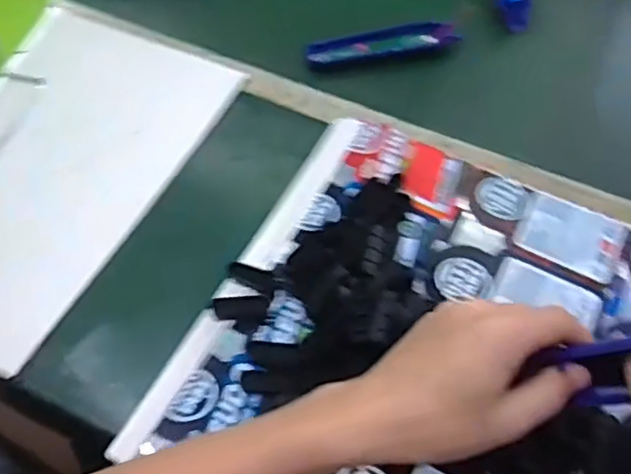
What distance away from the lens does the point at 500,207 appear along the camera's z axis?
0.57 m

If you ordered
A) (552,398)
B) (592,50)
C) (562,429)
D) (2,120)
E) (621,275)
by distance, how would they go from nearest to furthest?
(552,398), (562,429), (621,275), (2,120), (592,50)

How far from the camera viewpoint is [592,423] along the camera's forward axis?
0.47m

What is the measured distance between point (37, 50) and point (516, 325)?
0.59 metres

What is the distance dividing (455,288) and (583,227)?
13.2 centimetres

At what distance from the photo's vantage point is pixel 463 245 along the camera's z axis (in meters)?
0.56

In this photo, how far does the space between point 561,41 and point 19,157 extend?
2.220ft

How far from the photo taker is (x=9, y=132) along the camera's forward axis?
0.64 meters

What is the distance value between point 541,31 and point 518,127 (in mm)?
129

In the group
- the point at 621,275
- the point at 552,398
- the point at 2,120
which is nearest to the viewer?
the point at 552,398

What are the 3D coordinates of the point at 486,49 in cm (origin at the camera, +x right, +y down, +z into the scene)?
(22.7, -24.9, 84.2)

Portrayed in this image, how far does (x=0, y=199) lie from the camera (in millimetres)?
599

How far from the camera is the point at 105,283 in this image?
0.57m

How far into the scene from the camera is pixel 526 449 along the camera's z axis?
1.522 ft

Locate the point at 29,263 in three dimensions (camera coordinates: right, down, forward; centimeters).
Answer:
(-25.0, 2.3, 56.3)

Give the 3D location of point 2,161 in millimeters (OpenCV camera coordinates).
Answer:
(-303, -73, 621)

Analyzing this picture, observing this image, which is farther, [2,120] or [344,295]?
[2,120]

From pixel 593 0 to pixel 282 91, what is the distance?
0.45 metres

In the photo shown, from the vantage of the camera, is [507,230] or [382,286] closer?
[382,286]

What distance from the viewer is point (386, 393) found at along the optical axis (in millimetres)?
347

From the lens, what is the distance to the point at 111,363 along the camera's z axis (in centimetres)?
56.4

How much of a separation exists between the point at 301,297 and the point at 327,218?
8.3 cm

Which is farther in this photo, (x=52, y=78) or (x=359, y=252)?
(x=52, y=78)
